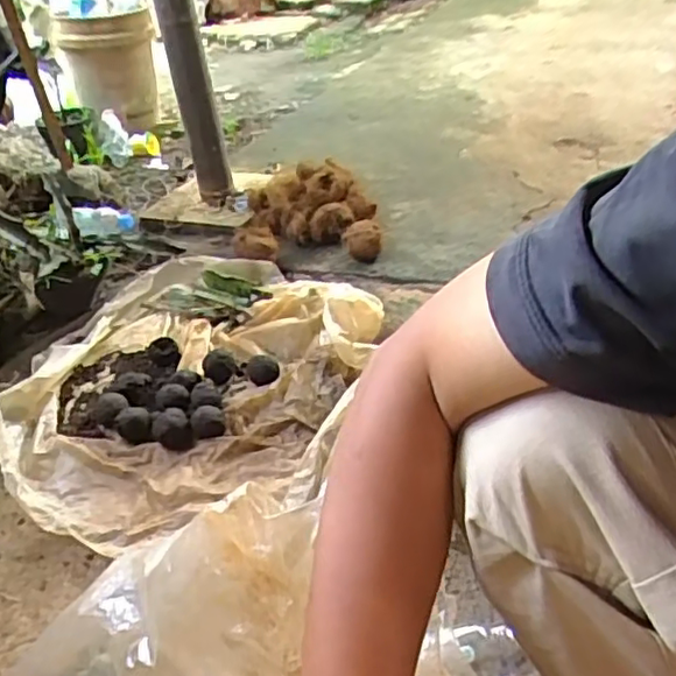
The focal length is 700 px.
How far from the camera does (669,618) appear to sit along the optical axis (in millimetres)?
276

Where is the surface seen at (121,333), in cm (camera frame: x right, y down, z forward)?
(-40.0, -0.8, 129.5)

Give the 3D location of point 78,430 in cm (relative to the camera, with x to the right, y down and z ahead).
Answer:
(-39.6, 14.2, 106.9)

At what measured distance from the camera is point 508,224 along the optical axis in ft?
4.894

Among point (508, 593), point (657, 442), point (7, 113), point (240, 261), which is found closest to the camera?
point (657, 442)

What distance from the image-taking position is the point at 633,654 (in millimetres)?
317

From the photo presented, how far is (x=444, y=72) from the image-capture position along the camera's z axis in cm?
250.6

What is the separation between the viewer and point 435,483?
341 millimetres

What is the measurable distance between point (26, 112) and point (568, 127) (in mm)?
1565

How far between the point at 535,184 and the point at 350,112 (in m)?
0.830

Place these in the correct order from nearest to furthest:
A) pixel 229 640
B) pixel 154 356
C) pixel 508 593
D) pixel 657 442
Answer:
pixel 657 442 → pixel 508 593 → pixel 229 640 → pixel 154 356

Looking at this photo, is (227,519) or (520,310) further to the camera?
(227,519)

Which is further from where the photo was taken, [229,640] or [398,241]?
[398,241]

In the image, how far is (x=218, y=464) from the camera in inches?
38.51

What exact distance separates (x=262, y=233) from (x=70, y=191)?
26.28 inches

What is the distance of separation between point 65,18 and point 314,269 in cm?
134.9

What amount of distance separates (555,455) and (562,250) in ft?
0.284

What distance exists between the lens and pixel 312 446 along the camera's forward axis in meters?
0.896

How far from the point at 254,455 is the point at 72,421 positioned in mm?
321

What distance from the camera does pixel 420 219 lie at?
60.72 inches

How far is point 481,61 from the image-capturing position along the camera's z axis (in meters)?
2.558

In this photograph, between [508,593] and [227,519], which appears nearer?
[508,593]

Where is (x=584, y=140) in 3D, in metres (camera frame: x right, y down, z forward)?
(0.647, -0.519, 1.838)
